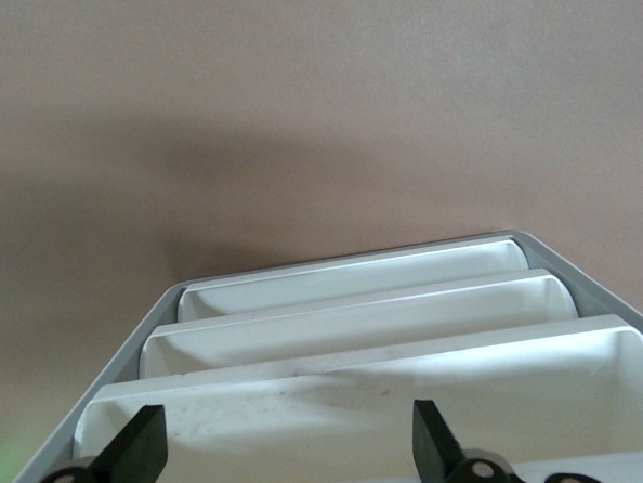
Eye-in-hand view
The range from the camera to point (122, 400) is 200 mm.
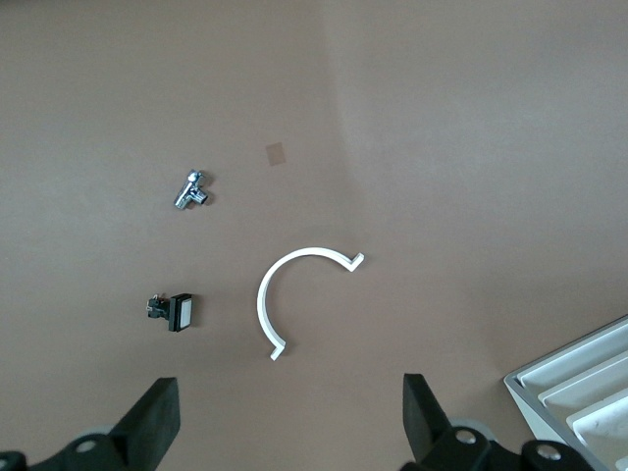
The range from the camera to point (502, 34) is 521 mm.
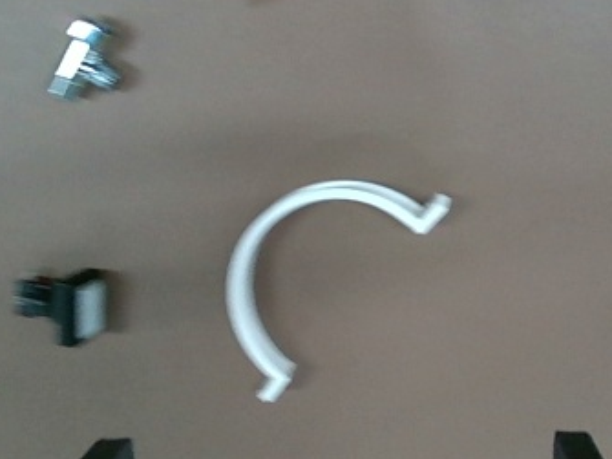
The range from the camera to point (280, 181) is 507 mm.
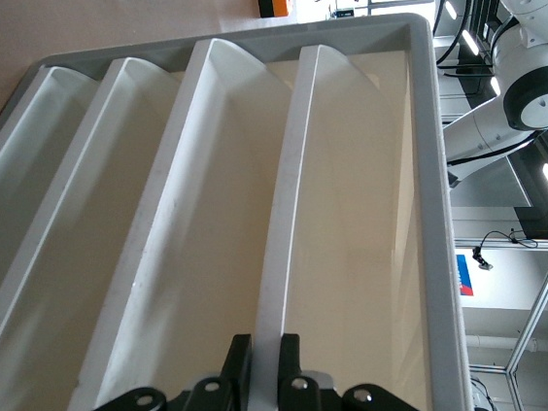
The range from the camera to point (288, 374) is 125 mm.
